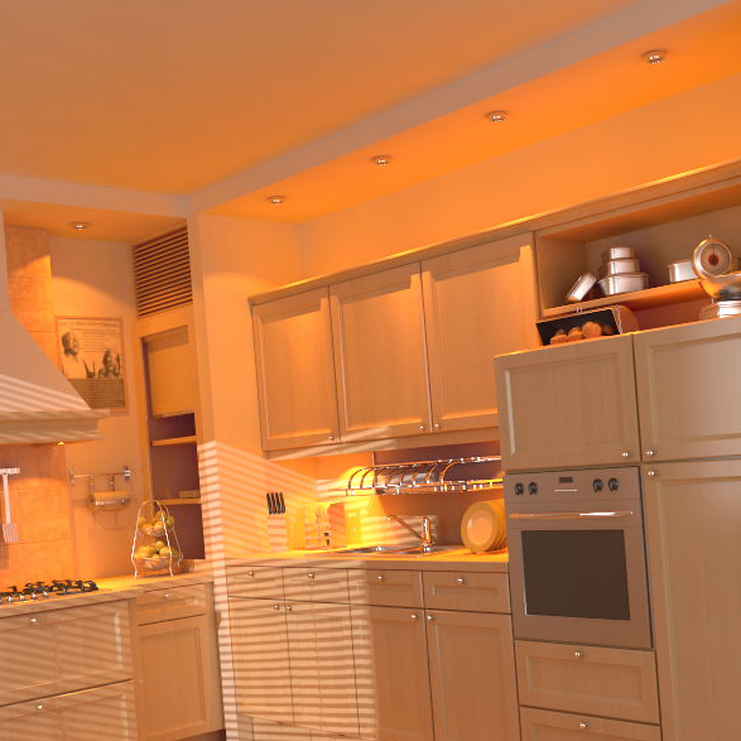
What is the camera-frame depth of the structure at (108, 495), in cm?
564.7
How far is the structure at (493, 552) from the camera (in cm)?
446.2
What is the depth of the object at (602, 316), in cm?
396.7
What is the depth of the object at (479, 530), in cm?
443.1
